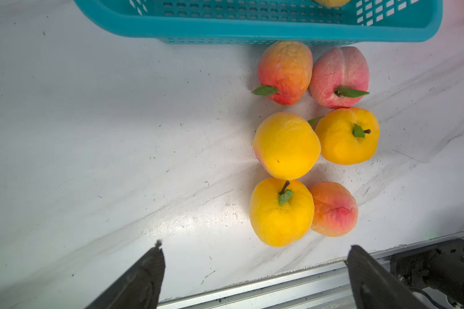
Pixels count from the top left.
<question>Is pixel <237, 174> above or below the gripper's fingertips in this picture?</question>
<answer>Above</answer>
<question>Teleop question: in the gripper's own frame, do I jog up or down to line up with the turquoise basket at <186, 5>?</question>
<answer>Up</answer>
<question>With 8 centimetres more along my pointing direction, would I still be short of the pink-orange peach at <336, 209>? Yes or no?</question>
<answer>Yes</answer>
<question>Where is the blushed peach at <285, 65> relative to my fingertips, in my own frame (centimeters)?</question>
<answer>3.9 centimetres to the right, 6.2 centimetres up and 16.0 centimetres forward</answer>
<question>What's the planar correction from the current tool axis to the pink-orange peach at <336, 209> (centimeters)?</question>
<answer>10.4 centimetres to the right and 8.6 centimetres down</answer>
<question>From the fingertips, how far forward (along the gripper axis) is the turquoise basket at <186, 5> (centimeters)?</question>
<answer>About 21.8 centimetres</answer>
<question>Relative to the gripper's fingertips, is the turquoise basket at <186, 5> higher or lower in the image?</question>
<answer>Higher</answer>
